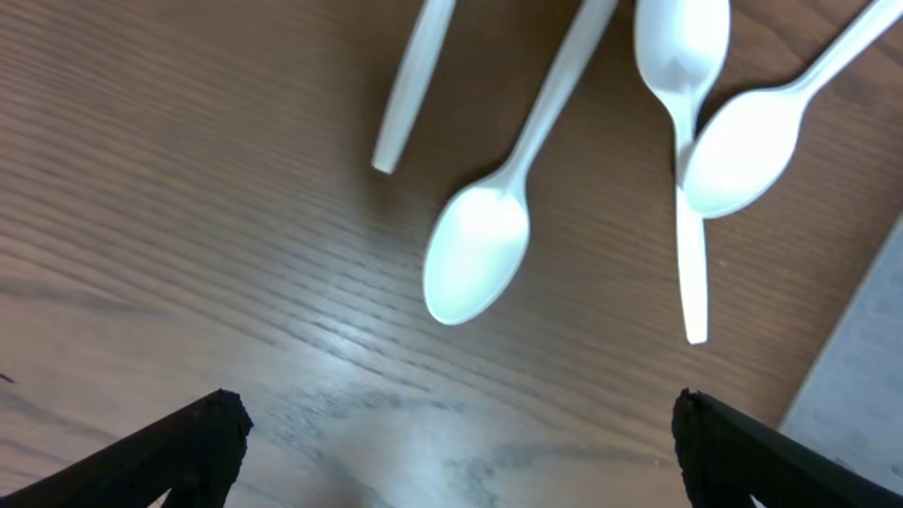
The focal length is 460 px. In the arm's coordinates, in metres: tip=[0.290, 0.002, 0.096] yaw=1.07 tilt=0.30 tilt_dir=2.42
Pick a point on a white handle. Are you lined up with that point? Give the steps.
White handle: at (428, 35)
Spot straight below the gripper: (437, 300)
Gap right in the picture ≈ -0.004 m
Gap up in the picture ≈ 0.105 m
Picture right, in the arm's axes = (cos(yaw), sin(yaw)) = (cos(1.07), sin(1.07)) = (0.480, 0.877)
Picture up, in the arm's axes = (-sin(yaw), cos(yaw)) = (-0.877, 0.480)
Move = gap right × picture right + gap up × picture up = -0.004 × (0.480, 0.877) + 0.105 × (-0.877, 0.480) = (-0.094, 0.047) m
New position = tip + move = (0.290, 0.002) + (-0.094, 0.047) = (0.196, 0.049) m
Length of the move = √((-0.094)² + 0.047²) = 0.105 m
Lined up (within 0.02 m)? 0.105 ≥ 0.02, so no
